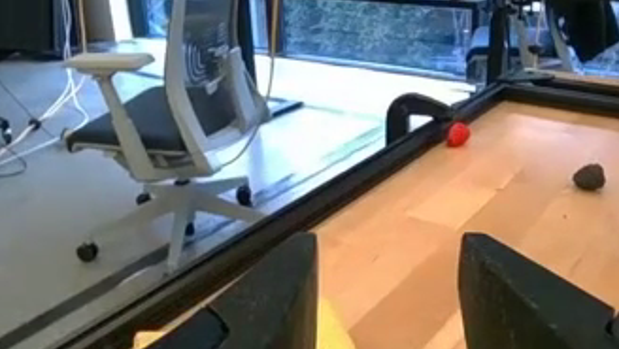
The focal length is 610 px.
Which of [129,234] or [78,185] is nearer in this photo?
[129,234]

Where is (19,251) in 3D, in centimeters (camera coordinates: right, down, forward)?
(-101.9, 27.1, 219.1)

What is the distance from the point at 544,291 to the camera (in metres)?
0.079

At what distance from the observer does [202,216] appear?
2.335 m

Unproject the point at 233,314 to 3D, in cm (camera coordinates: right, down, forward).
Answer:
(-0.9, 1.7, 7.5)

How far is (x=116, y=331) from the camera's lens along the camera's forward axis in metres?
0.385

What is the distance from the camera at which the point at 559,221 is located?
503 millimetres

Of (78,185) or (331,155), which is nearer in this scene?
(78,185)

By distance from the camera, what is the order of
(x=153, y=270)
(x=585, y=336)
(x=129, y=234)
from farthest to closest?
(x=129, y=234), (x=153, y=270), (x=585, y=336)

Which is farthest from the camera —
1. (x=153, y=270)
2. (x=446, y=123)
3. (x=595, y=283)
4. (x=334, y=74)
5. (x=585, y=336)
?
(x=334, y=74)

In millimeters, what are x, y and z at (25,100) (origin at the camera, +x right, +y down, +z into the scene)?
(-1745, -456, 3798)

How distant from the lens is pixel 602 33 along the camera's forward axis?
2.874 metres

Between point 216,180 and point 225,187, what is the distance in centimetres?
5.8

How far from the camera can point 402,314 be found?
404 millimetres

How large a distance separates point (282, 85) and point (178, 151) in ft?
7.190

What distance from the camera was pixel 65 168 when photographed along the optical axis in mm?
2877

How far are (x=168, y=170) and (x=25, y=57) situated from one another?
3.341 metres

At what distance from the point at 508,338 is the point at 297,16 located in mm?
4171

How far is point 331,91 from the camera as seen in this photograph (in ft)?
12.444

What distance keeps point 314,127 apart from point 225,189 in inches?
39.77

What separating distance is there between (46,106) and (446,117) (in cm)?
344.9

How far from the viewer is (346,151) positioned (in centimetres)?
294.3

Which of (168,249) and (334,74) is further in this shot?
(334,74)
